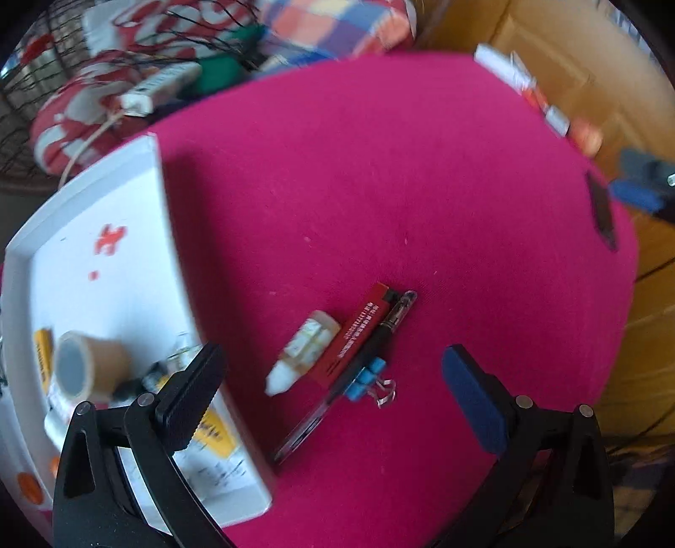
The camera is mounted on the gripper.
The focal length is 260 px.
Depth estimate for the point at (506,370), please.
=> Around 16.9 cm.
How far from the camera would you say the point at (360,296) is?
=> Its depth is about 17.7 cm.
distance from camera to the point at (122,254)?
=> It's roughly 16.4 cm from the lens.
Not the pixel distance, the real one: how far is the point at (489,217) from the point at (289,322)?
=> Best guess: 20.3 cm.
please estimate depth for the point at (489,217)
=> The depth is 21.2 cm.
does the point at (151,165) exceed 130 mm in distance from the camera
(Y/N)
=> Y
